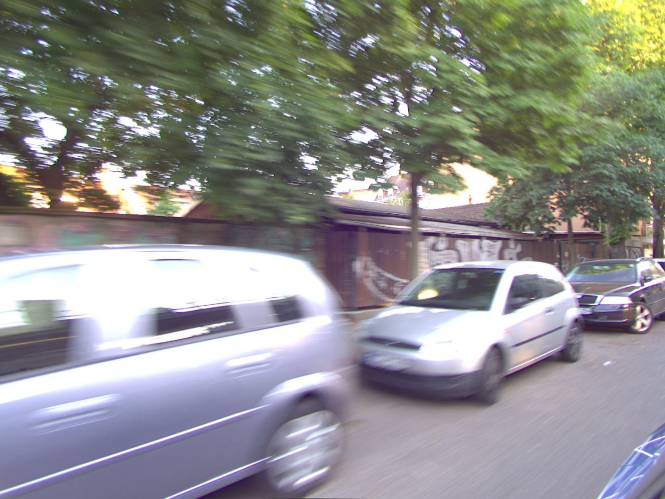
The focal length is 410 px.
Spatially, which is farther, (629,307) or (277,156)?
(629,307)

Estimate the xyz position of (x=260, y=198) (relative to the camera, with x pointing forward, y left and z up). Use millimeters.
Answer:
(5760, 1013, 687)

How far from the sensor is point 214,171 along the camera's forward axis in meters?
5.04

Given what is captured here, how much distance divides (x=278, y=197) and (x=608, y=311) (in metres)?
6.64

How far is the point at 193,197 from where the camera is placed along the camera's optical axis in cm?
541

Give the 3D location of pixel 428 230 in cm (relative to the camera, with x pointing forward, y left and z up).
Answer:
(1167, -267, 51)

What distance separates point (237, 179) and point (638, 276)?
843 centimetres

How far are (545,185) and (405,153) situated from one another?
9.91 metres

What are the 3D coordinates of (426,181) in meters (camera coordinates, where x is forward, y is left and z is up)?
(7.07, -1.59, 1.12)

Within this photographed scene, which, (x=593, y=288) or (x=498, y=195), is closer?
(x=593, y=288)

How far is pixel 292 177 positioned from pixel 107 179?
9074mm

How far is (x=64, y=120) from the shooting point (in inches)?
187

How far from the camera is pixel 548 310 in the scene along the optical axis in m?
5.36

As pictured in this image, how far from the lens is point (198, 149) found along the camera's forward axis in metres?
5.16

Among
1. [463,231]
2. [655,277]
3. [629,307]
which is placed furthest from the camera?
[463,231]

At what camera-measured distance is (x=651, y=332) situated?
799cm

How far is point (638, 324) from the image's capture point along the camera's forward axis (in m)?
8.30

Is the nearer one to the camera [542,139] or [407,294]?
[407,294]

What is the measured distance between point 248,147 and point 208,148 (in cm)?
50

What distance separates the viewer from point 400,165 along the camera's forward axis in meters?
7.07

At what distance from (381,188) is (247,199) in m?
2.51

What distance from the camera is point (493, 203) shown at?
16.3 m

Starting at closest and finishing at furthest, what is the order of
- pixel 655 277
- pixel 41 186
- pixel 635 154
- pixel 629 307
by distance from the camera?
pixel 41 186 < pixel 629 307 < pixel 655 277 < pixel 635 154
